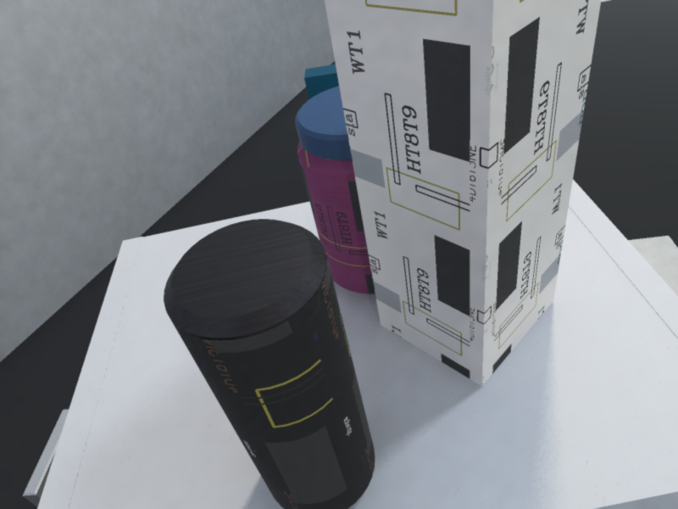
the camera and the surface at column 382, row 195 less than 0.5 m apart?
[a] Yes
[b] No
a
the camera and the can near column 276, row 358 less than 0.08 m apart?
[a] No
[b] Yes
a
the camera and the surface at column 292, row 50 less than 1.9 m apart?
[a] Yes
[b] No
b
the camera and the surface at column 370, row 342 less than 0.1 m apart?
[a] Yes
[b] No
b
